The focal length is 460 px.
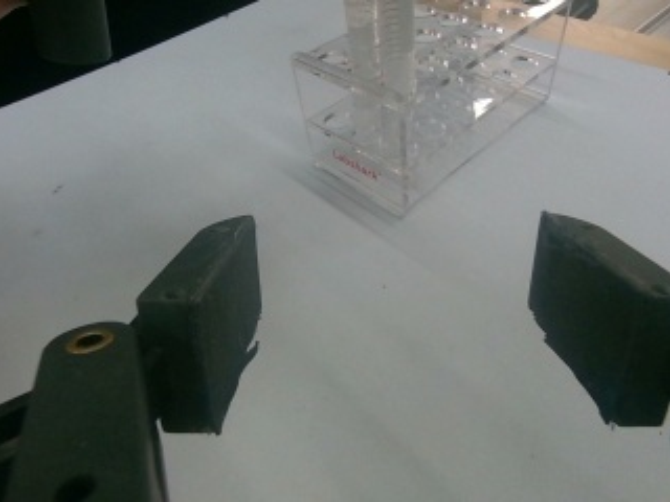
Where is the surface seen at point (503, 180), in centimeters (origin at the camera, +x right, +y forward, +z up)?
(10.0, 26.4, 4.2)

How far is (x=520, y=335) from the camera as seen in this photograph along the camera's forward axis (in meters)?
0.20

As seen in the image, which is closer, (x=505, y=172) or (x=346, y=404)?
(x=346, y=404)

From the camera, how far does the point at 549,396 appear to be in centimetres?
17.7

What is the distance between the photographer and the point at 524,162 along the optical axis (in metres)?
0.27

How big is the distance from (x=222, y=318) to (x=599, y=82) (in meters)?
0.35

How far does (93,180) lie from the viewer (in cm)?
31.5

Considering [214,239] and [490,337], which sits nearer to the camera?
[214,239]

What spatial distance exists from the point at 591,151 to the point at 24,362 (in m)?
0.33

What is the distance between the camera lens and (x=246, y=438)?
0.18m

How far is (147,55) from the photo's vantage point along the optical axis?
440 millimetres

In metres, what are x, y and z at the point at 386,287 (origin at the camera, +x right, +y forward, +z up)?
(0.026, 0.225, -0.018)

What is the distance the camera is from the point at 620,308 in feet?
0.24

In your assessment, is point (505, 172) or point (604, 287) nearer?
point (604, 287)

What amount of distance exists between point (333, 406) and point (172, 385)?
0.12 metres

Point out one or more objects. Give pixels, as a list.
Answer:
- clear rack [423, 116]

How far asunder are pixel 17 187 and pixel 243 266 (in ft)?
0.99

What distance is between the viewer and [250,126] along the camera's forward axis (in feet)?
1.11
